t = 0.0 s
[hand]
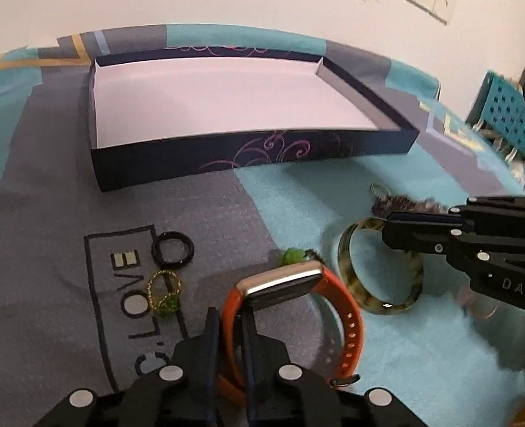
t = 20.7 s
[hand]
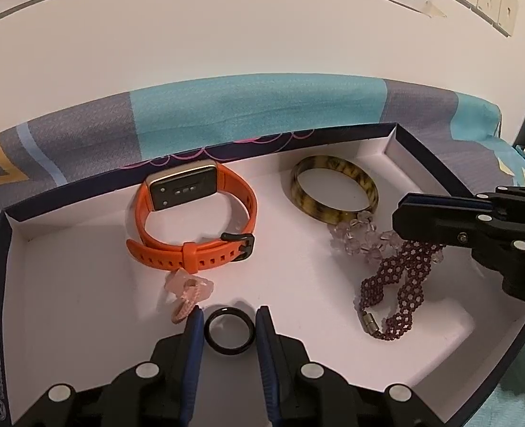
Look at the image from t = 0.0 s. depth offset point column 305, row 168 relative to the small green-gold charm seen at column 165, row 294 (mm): 94
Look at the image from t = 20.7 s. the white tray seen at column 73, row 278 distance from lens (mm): 127
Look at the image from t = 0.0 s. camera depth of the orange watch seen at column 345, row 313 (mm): 132
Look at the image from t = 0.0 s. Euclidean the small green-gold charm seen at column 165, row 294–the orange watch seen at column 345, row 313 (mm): 87
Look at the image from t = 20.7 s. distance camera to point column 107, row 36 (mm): 161
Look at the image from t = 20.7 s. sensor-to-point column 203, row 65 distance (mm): 210
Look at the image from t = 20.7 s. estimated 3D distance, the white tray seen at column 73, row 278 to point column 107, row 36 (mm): 167
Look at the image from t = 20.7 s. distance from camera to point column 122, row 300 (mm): 124
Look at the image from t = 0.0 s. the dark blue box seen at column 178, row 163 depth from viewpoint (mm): 175
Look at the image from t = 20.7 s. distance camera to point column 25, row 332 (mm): 101
